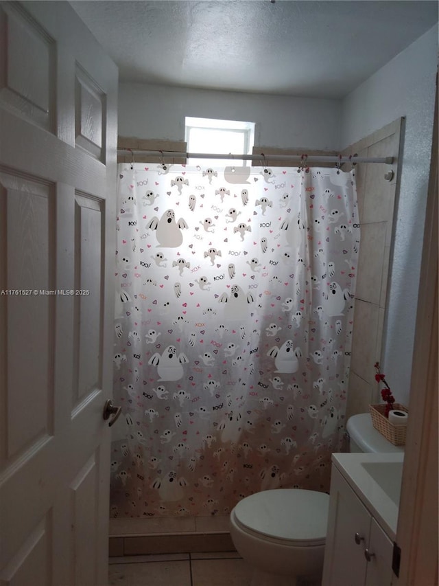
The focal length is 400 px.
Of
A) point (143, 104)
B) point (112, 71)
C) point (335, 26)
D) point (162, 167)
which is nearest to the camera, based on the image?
point (112, 71)

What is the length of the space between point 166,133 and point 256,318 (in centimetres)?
118

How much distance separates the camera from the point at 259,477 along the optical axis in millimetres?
2191

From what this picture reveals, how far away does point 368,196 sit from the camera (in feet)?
6.79

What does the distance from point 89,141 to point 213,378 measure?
1323mm

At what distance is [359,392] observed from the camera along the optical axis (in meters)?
2.11

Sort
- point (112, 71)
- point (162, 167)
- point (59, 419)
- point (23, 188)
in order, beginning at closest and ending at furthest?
point (23, 188) < point (59, 419) < point (112, 71) < point (162, 167)

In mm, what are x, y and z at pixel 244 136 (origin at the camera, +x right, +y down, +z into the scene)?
(153, -957, 2469)

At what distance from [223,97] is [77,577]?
2.30m

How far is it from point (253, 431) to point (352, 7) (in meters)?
1.93

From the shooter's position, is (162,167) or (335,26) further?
(162,167)

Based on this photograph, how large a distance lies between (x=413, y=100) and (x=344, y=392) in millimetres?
1438

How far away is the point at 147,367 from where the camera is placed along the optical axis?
6.70 ft

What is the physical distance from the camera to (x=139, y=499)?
2.12m

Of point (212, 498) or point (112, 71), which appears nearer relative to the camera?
point (112, 71)

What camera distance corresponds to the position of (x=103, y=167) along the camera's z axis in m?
1.24

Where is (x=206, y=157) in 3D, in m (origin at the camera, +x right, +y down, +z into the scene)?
(-0.06, -0.64, 1.92)

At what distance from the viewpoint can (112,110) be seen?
4.25 feet

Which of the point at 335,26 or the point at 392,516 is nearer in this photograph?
the point at 392,516

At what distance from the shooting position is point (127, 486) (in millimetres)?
2117

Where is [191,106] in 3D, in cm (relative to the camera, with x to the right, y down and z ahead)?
(-16, -107, 230)

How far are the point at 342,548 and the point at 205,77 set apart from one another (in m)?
2.17

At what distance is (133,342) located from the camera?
201 cm
